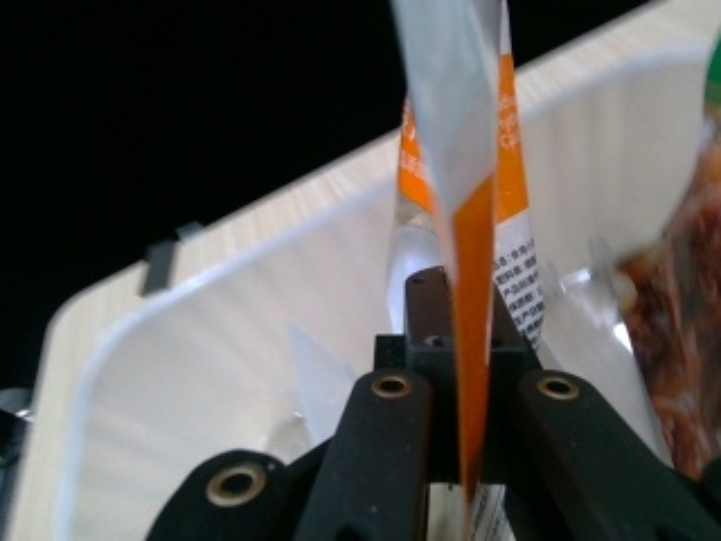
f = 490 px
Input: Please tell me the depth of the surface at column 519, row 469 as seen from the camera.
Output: 7.0 cm
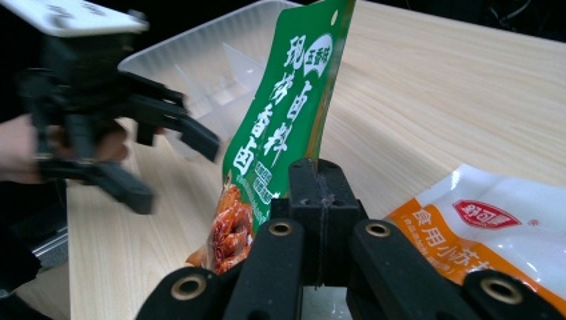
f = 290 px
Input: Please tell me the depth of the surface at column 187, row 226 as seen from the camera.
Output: 28.0 cm
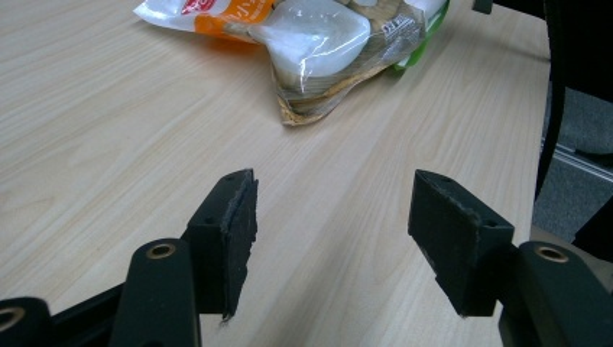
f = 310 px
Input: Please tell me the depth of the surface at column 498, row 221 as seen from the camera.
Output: 7.1 cm
